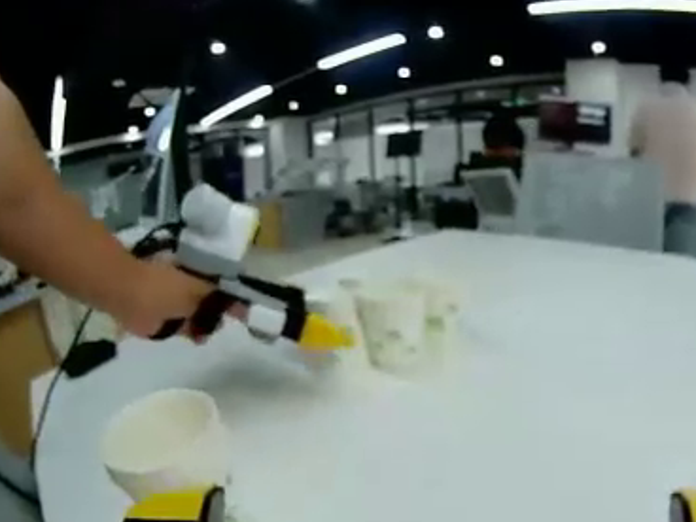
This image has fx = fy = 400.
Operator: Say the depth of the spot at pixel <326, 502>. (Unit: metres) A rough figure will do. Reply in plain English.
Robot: Measured from the camera, the spot at pixel <326, 502> is 0.23 m away.
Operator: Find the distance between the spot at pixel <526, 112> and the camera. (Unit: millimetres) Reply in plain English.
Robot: The distance between the lens and the spot at pixel <526, 112> is 5061 mm.
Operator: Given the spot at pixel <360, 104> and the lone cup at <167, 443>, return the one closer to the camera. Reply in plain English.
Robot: Of the spot at pixel <360, 104> and the lone cup at <167, 443>, the one in front from the camera's view is the lone cup at <167, 443>.
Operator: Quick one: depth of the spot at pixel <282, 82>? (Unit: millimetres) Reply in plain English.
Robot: Along the camera's viewing axis, the spot at pixel <282, 82> is 5632 mm out.
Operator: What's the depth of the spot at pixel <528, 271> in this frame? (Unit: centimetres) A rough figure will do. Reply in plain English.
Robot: The camera sees the spot at pixel <528, 271> at a depth of 73 cm.
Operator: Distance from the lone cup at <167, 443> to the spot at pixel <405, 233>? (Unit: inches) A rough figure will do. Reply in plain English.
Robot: As the crow flies, the spot at pixel <405, 233> to the lone cup at <167, 443> is 207 in.
